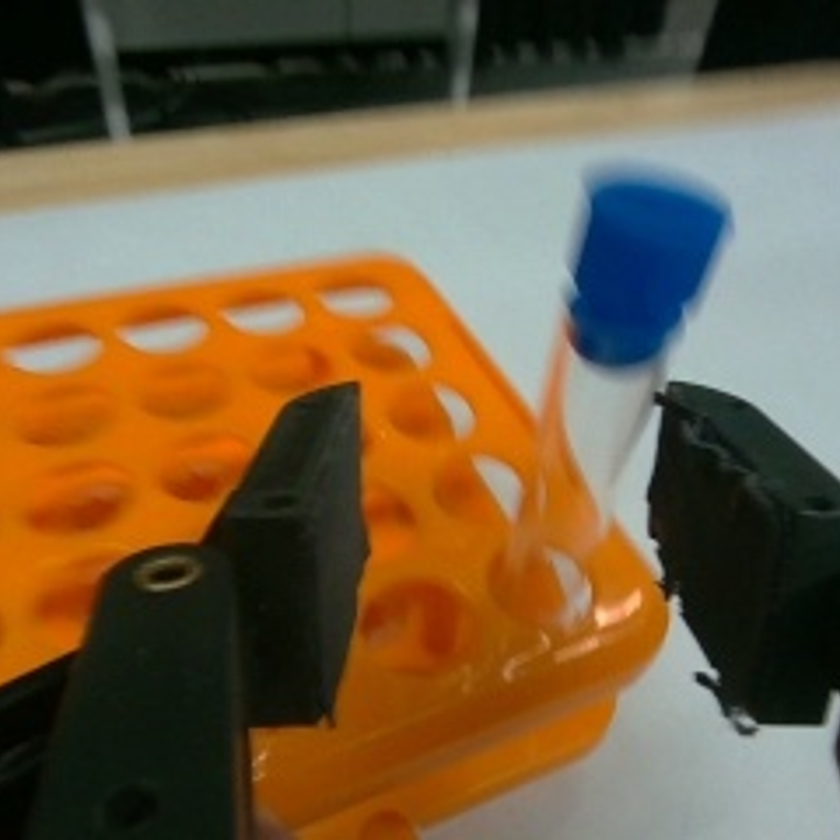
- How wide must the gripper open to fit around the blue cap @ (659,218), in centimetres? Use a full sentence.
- A grasp on the blue cap @ (659,218) requires a jaw opening of about 1.3 centimetres.
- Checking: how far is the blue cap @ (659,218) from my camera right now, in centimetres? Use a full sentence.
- The distance between the lens and the blue cap @ (659,218) is 8.1 centimetres.
